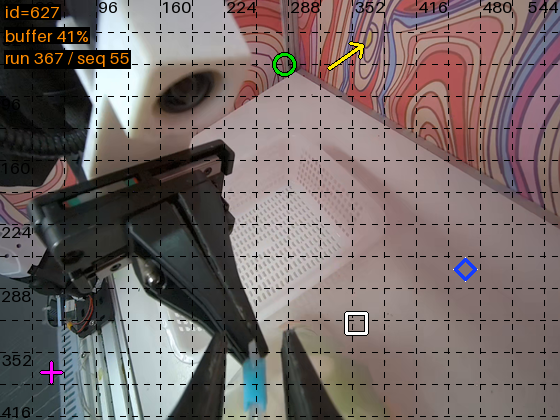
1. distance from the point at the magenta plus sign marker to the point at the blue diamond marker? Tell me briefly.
Roughly 74.5 centimetres in a straight line.
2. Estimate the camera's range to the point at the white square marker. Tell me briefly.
38.8 centimetres, roughly.
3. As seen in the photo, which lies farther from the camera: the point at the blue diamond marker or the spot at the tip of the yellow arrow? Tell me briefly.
That's the spot at the tip of the yellow arrow.
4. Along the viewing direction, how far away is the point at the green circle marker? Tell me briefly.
Roughly 78.5 centimetres from the viewpoint.
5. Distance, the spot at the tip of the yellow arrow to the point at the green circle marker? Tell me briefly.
28.2 centimetres
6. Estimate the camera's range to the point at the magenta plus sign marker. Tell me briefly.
39.2 centimetres from the camera.
